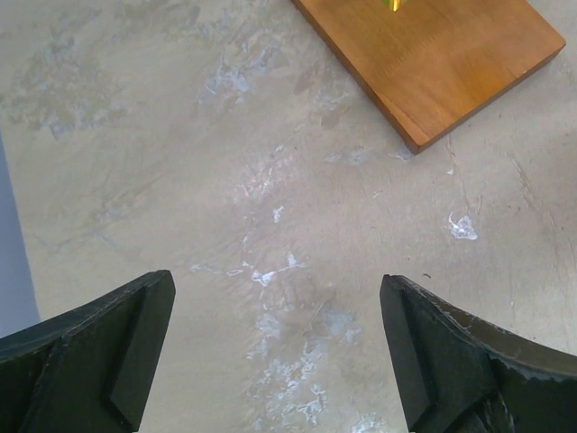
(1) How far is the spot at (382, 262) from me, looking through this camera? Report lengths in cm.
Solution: 27.3
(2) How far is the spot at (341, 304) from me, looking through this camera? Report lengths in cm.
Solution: 27.4
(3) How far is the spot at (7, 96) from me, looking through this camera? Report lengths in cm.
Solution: 35.7
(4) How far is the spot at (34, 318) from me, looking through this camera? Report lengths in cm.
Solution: 32.2
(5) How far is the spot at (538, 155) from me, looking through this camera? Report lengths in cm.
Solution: 26.4
